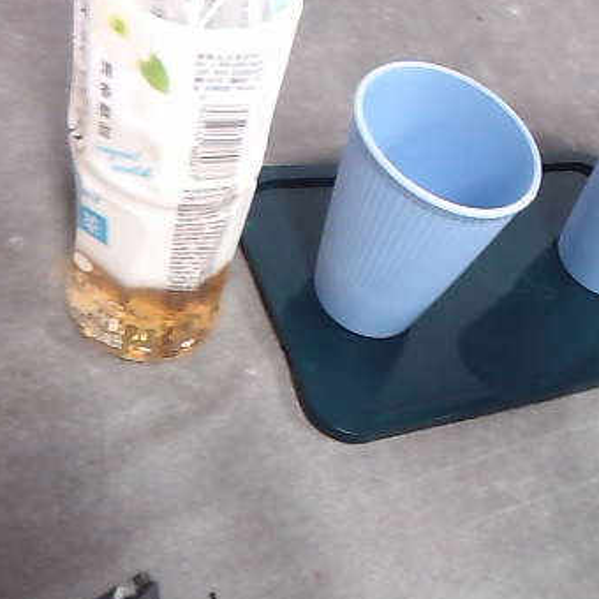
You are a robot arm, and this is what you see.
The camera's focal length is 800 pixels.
In the image, the sideways direction away from the tray at (x=518, y=333) for the gripper is left.
If the robot picked up the tray at (x=518, y=333), it would carry it to the bottle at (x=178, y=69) by moving it to the left in the frame.
Toward the tray at (x=518, y=333), the bottle must move in the image in this vertical direction: down.
the tray at (x=518, y=333) is the destination; in depth from the camera, the bottle goes farther
